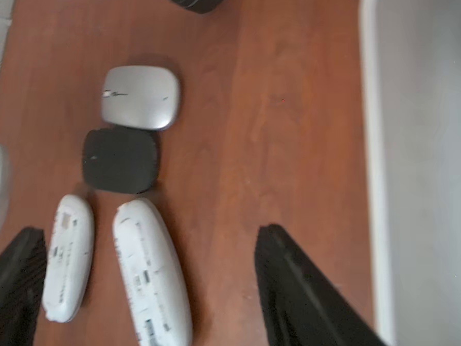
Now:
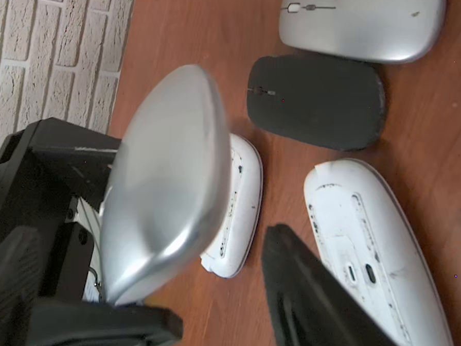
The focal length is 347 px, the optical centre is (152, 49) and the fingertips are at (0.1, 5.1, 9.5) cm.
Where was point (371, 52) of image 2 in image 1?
[147, 123]
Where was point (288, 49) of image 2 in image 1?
[105, 123]
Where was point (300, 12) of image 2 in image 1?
[110, 97]
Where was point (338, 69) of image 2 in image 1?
[131, 136]
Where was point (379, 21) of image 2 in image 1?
[150, 103]
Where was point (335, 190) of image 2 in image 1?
[128, 222]
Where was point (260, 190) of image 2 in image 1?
[92, 237]
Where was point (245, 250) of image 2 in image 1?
[81, 292]
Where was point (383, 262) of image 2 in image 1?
[152, 265]
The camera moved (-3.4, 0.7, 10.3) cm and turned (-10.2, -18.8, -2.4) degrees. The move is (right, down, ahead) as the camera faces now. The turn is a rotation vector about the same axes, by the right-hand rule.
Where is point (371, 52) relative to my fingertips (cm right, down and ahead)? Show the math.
Match in image 1: (147, 123)
Lens distortion: small
Corrected for the turn = (147, 123) rotated by (10.2, 18.8, 2.4) degrees = (262, 64)
Shift in x = 262 − 371 = -109 px
Pixels from centre = 262 − 152 = 110 px
Depth = (focal length × move right − pixels from centre × move ahead) / shift = (347 × (-3.4) − 110 × 10.3) / (-109) = (-1179.8 − 1133) / (-109) = -2312.8 / (-109) = 21.2 cm
Right of the camera = (x − centre x) × depth / focal length = (371 − 152) × 21.2 / 347 = 13.4 cm
Down from the camera = (y − centre y) × depth / focal length = (52 − 49) × 21.2 / 347 = 0.2 cm
Offset = (right, down, depth) − fingertips = (13.4, 0.2, 21.2) − (0.1, 5.1, 9.5) = (13.3, -4.9, 11.7) cm
Between the fingers? no
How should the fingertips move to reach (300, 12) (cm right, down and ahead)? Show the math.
Match in image 1: (110, 97)
Lens distortion: small
Corrected for the turn = (110, 97) rotated by (10.2, 18.8, 2.4) degrees = (225, 35)
Shift in x = 225 − 300 = -75 px
Pixels from centre = 225 − 152 = 73 px
Depth = (focal length × move right − pixels from centre × move ahead) / shift = (347 × (-3.4) − 73 × 10.3) / (-75) = (-1179.8 − 751.9) / (-75) = -1931.7 / (-75) = 25.8 cm
Right of the camera = (x − centre x) × depth / focal length = (300 − 152) × 25.8 / 347 = 11.0 cm
Down from the camera = (y − centre y) × depth / focal length = (12 − 49) × 25.8 / 347 = -2.8 cm
Offset = (right, down, depth) − fingertips = (11.0, -2.8, 25.8) − (0.1, 5.1, 9.5) = (10.9, -7.9, 16.3) cm
Between the fingers? no
